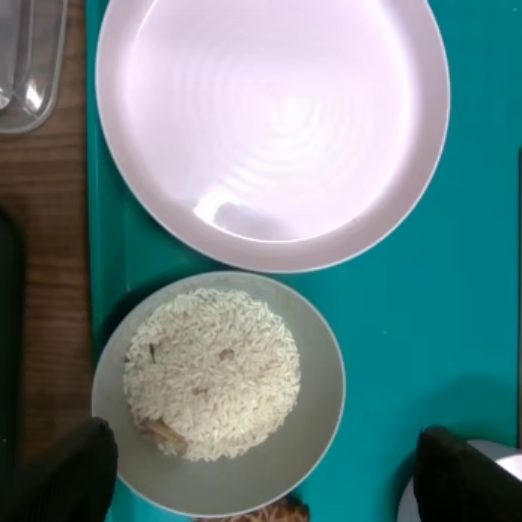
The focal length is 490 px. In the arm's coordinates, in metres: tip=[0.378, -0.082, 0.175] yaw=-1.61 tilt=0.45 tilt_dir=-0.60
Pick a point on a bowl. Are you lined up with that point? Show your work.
Bowl: pixel (274, 100)
Where the gripper would land: (187, 314)
Gap right in the picture ≈ 0.049 m
Gap up in the picture ≈ 0.114 m
Picture right, in the arm's axes = (cos(yaw), sin(yaw)) = (cos(-1.61), sin(-1.61)) = (-0.039, -0.999)
Picture up, in the arm's axes = (-sin(yaw), cos(yaw)) = (0.999, -0.039)
Move = gap right · picture right + gap up · picture up = 0.049 · (-0.039, -0.999) + 0.114 · (0.999, -0.039) = (0.112, -0.053) m
Target = tip + move = (0.378, -0.082) + (0.112, -0.053) = (0.490, -0.135) m
Distance to move = √(0.112² + (-0.053)²) = 0.124 m
Lined up (within 0.02 m)? 0.124 ≥ 0.02, so no
